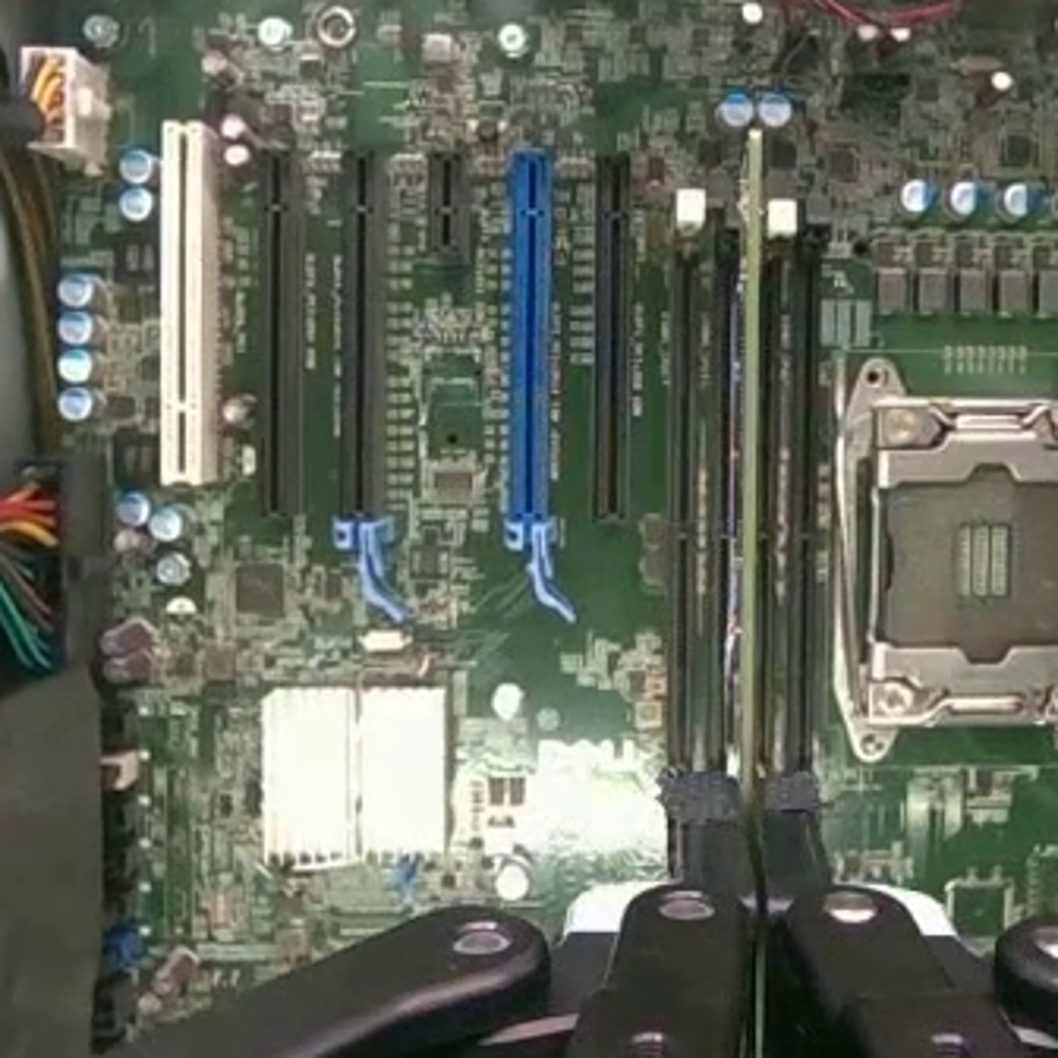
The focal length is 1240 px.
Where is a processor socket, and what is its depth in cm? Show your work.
Pixel: (984, 577)
Edges: (988, 398), (988, 722)
Span in the image = 722 - 398 = 324 px
Real span ~ 8.3 cm
Depth = focal length * real span / span in the image = 1240 * 8.3 / 324 = 31.8 cm
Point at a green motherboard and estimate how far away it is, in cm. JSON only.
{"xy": [451, 593], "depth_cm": 31.1}
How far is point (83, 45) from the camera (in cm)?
30.2
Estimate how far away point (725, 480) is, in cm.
31.4
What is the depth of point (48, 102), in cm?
27.3
